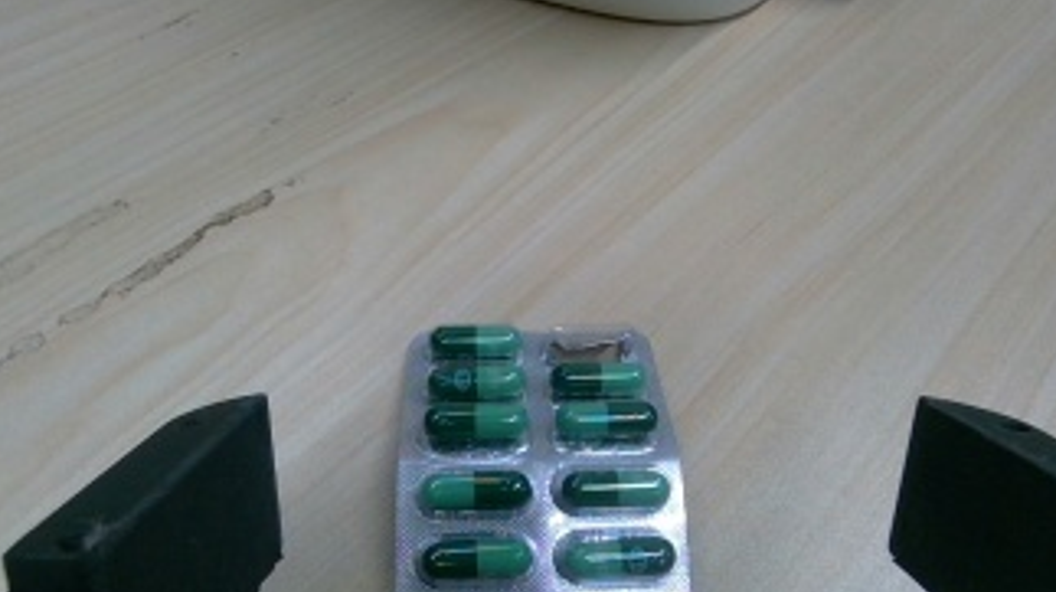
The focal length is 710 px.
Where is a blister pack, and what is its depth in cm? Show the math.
Position in the image: (544, 560)
Edges: (397, 511), (684, 511)
Size in pixels = 684 - 397 = 287 px
True size ~ 5.9 cm
Depth = focal length * true size / size in pixels = 710 * 5.9 / 287 = 14.6 cm
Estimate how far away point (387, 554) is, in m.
0.148
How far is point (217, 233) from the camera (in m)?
0.183
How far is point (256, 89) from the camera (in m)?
0.210
